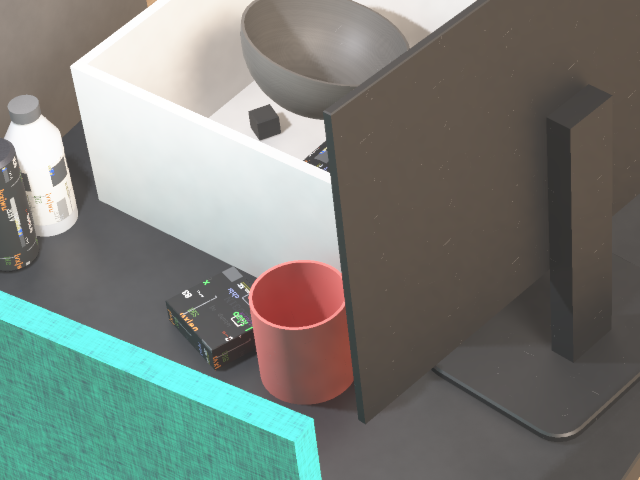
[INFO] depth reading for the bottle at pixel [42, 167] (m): 2.01
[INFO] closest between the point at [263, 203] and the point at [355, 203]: point at [355, 203]
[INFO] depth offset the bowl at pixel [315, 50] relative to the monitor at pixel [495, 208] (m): 0.35
